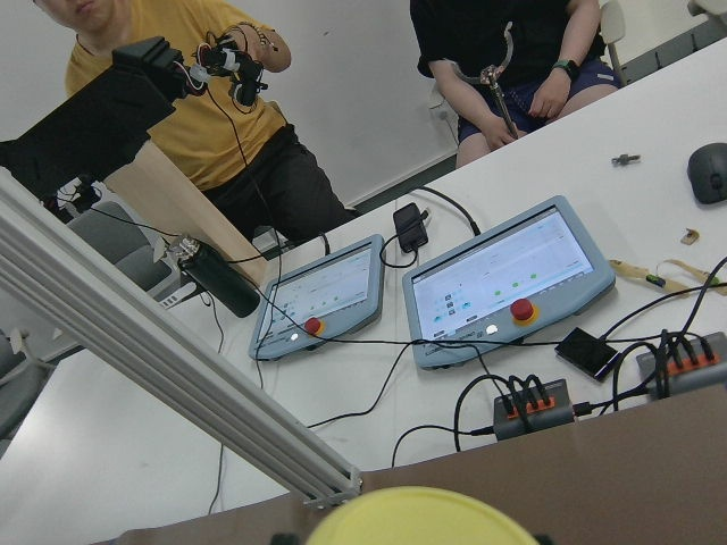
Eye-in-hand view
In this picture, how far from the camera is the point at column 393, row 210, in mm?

1124 millimetres

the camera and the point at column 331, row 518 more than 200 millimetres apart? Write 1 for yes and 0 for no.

0

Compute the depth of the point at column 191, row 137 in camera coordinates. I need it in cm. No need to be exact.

141 centimetres

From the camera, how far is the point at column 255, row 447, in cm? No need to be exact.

50 centimetres

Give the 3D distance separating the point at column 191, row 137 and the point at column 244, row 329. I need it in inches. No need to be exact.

23 inches

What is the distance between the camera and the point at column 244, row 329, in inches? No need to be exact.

45 inches

